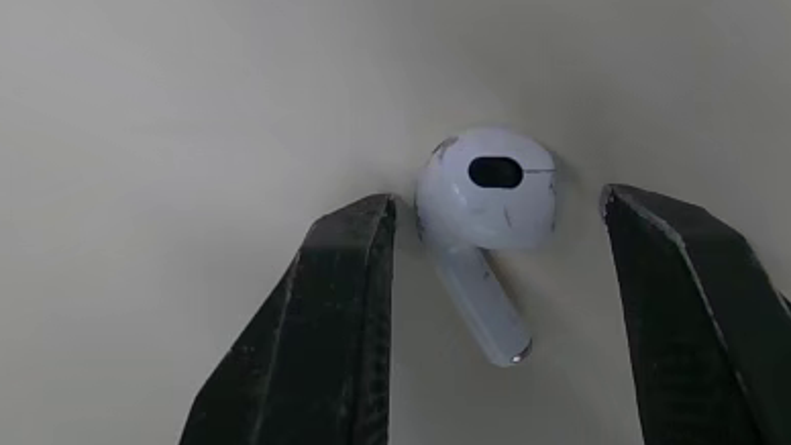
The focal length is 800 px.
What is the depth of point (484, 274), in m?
0.10
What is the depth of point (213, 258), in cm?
10.7
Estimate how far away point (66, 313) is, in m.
0.11
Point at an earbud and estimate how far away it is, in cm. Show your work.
Position in the image: (486, 186)
Edge pixels: (486, 129), (486, 354)
Span in pixels = 354 - 129 = 225 px
True span ≈ 2.9 cm
Distance from the camera = focal length × true span / span in pixels = 800 × 2.9 / 225 = 10.3 cm
